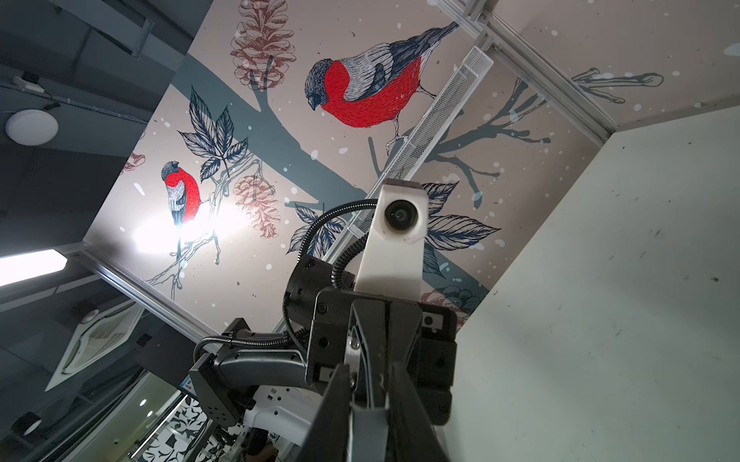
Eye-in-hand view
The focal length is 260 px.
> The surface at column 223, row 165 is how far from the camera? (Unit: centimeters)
67.6
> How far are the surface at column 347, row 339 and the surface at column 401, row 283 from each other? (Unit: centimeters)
5.4
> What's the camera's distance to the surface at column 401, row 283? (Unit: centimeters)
18.9
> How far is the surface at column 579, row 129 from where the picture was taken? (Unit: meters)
0.646
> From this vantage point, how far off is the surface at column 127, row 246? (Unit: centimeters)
70.3
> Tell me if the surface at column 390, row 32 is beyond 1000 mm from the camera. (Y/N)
N.
